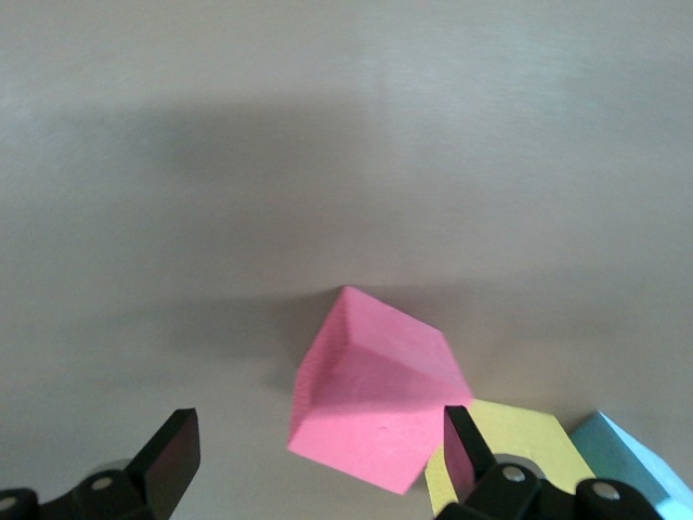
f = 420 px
### Tell me how far into the scene the yellow block at column 509, row 444 sits, measured from the camera. [cm] Leave out the unit.
21.5

### Which lies at a shorter distance from the camera: the loose red block at column 374, row 406 or the surface at column 667, row 348?
loose red block at column 374, row 406

### Give me the range from the camera to the surface at column 489, row 29. [cm] Leave out the unit.
17.7

### If I'm looking through this camera, how far away is the surface at column 352, row 355? [cm] Leave out the unit.
16.7

### So how far away from us is the surface at column 604, row 425 in this picture? [cm] Leave out the unit.
23.9

